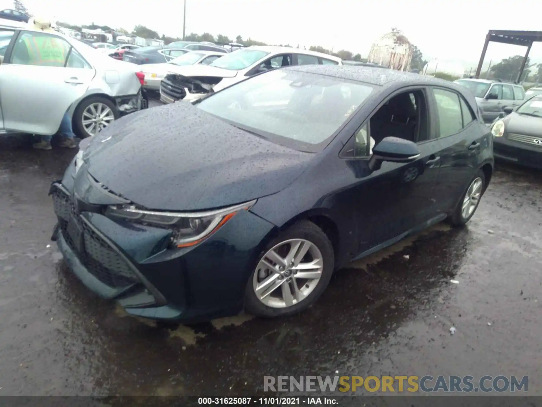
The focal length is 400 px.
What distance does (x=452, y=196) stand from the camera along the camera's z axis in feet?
13.2

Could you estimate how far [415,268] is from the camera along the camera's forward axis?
12.0ft

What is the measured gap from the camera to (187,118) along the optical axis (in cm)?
319

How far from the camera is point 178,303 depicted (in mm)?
2275

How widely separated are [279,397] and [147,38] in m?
58.5

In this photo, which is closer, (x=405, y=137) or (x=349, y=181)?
(x=349, y=181)

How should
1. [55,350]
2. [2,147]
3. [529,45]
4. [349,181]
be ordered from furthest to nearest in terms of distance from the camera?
[529,45] → [2,147] → [349,181] → [55,350]

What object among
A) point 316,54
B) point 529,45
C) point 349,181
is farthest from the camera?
point 529,45

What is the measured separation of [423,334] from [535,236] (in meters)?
2.74

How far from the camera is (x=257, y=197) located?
232cm

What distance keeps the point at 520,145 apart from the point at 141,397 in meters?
7.40

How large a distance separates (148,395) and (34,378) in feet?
2.00

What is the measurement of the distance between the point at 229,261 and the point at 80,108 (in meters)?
4.30

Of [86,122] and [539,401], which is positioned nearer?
[539,401]

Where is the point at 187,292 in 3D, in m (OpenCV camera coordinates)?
(-0.47, 0.50, 2.25)

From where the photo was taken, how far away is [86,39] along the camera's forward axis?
123 feet

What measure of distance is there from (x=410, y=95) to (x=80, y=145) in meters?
2.70

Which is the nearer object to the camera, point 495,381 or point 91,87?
point 495,381

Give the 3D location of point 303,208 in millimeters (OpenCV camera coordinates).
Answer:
(196, 32, 2455)

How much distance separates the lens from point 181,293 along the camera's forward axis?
2.24 metres

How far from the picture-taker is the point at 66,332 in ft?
7.95

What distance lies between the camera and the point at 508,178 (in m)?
6.84

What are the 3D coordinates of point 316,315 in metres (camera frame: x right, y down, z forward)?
(0.32, 0.79, 2.85)
